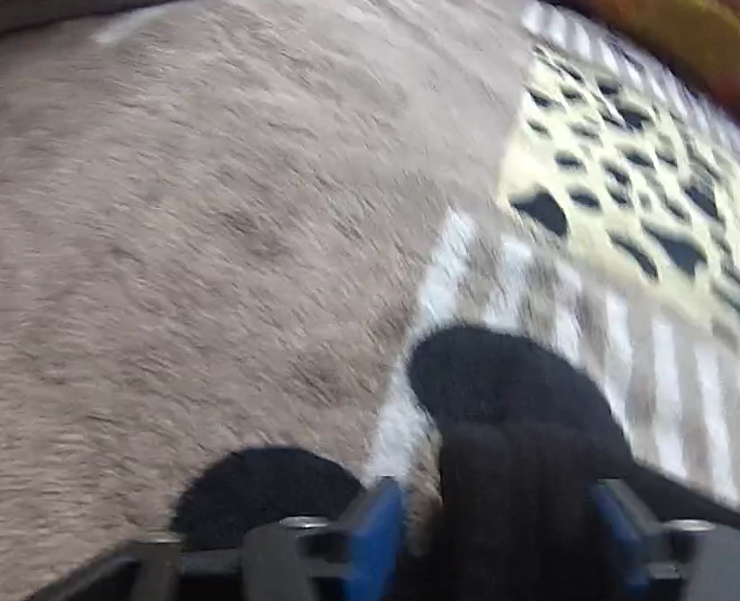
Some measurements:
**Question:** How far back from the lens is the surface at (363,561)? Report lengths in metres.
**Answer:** 0.10 metres.

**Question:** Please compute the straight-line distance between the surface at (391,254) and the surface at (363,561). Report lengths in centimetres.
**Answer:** 15 centimetres.

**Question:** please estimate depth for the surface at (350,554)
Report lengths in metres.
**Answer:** 0.10 metres.

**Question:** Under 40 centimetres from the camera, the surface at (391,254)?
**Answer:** Yes.

